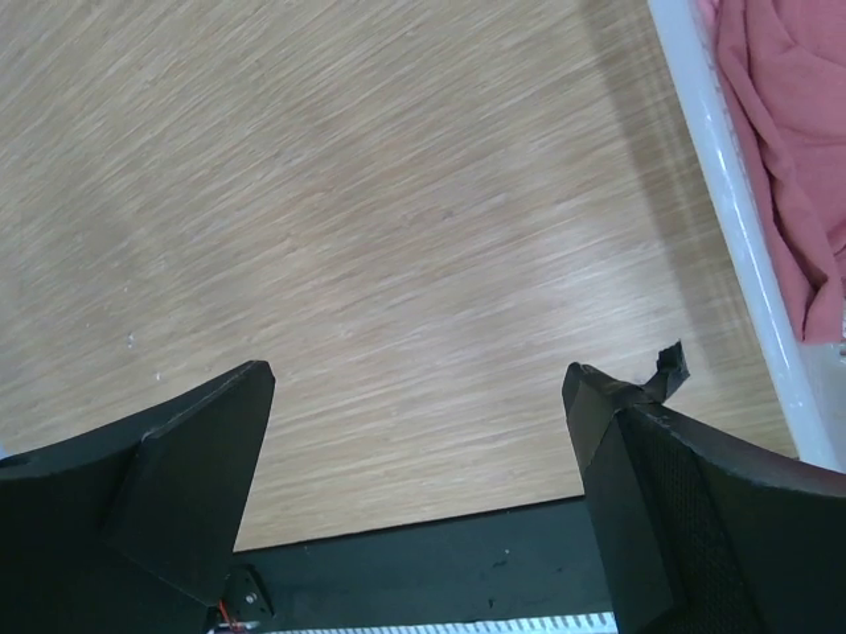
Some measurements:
<question>Am I to the right of the fabric at 780,46, meaning I should slide left?</question>
<answer>no</answer>
<question>Report the distance the fabric at 780,46 lies ahead of the fingertips along the gripper's heading. Answer in a sentence.</question>
<answer>Along the gripper's pointing direction, the fabric at 780,46 lies ahead of the fingertips by 0.173 m.</answer>
